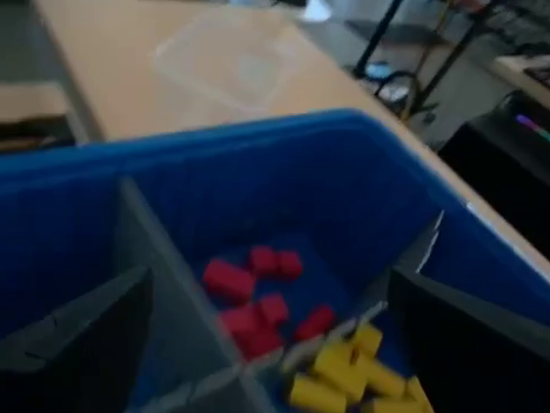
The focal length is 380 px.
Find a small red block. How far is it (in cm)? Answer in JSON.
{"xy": [272, 305], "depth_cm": 43.8}
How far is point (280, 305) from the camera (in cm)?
44.1
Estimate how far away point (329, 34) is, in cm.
301.8
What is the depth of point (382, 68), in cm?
256.4
